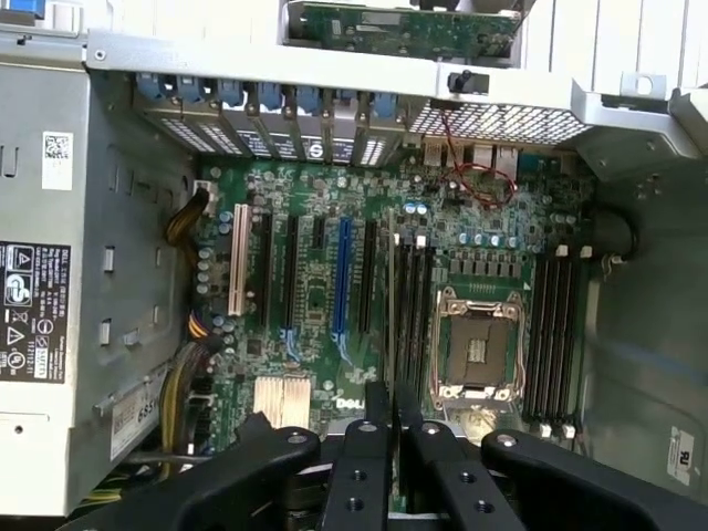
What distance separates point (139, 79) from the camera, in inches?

8.5 inches, roughly.

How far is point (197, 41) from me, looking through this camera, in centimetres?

19.5 centimetres, roughly.

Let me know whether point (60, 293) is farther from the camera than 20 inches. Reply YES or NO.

NO

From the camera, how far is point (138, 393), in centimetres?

About 27.9 centimetres from the camera.

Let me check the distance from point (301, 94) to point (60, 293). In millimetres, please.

I get 149 millimetres.

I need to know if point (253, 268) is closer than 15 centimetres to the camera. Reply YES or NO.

NO

